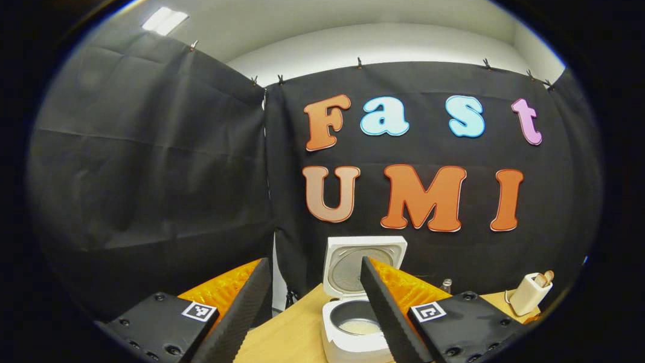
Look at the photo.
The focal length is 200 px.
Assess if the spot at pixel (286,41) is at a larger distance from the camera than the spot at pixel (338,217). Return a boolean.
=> true
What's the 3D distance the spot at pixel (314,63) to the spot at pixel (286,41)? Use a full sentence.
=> In the real scene, the spot at pixel (314,63) and the spot at pixel (286,41) are separated by 578 millimeters, point to point.
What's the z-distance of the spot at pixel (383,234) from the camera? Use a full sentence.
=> From the look of it, the spot at pixel (383,234) is 824 millimeters from the camera.
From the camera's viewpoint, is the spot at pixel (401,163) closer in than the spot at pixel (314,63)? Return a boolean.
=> true
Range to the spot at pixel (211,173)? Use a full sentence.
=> The camera is separated from the spot at pixel (211,173) by 764 millimeters.
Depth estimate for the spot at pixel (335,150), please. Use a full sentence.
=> The camera is separated from the spot at pixel (335,150) by 949 millimeters.
